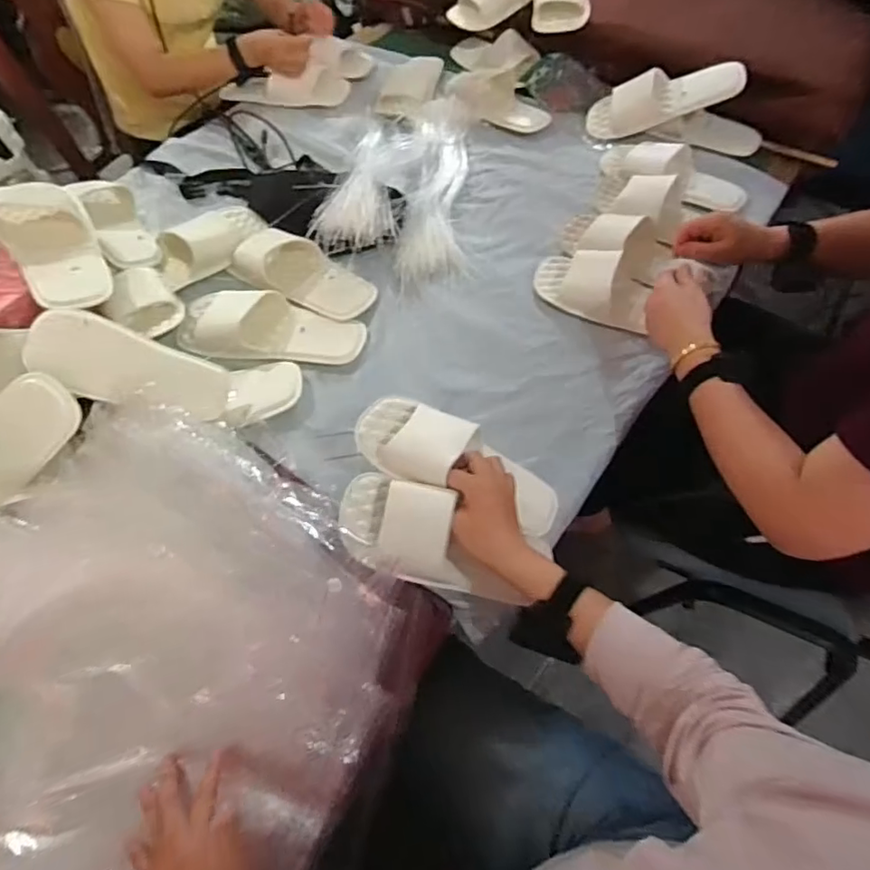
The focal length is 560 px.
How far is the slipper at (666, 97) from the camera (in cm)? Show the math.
Opposite edges: (585, 130), (746, 68)
True span across the view ≈ 28.6 cm
Span in the image = √((746 − 585)² + (130 − 68)²) = 173 px
Depth = focal length × true span ÷ span in the image = 560 × 28.6 ÷ 173 = 92.6 cm
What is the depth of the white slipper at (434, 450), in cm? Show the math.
Opposite edges: (358, 418), (557, 504)
True span across the view ≈ 23.7 cm
Span in the image = √((557 − 358)² + (504 − 418)²) = 217 px
Depth = focal length × true span ÷ span in the image = 560 × 23.7 ÷ 217 = 61.2 cm
